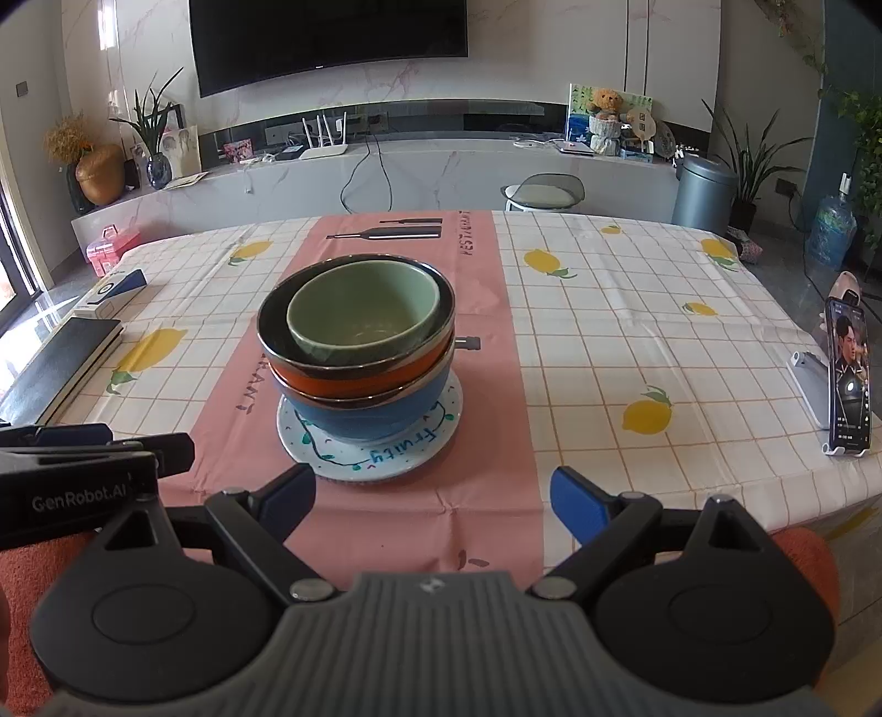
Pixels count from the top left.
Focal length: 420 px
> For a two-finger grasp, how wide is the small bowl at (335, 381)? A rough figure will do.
0.12 metres.
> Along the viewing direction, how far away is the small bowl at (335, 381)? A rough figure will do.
0.22 metres.
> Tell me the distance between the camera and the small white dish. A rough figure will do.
0.28 metres.
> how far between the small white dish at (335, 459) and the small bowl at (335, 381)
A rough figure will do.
0.09 metres.
